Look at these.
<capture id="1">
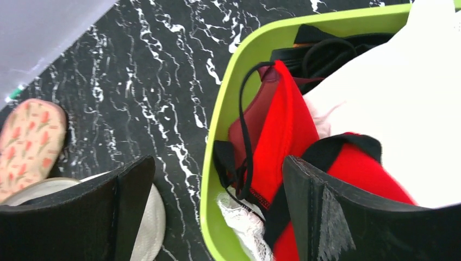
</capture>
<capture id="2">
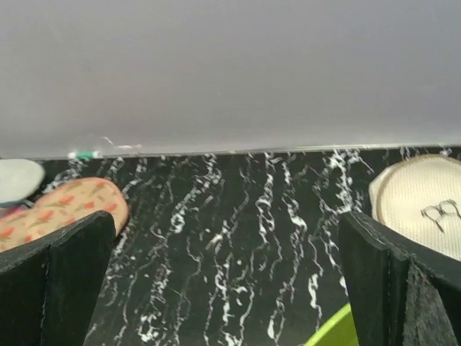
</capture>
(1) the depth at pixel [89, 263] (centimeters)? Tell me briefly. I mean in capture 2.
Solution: 12.7 cm, roughly.
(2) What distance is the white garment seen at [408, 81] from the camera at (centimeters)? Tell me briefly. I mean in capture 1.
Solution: Roughly 18.5 cm.
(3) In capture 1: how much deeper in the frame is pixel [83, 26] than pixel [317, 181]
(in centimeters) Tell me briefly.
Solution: 45.3 cm farther.
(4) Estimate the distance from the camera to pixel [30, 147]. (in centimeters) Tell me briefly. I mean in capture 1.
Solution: Close to 50.4 cm.
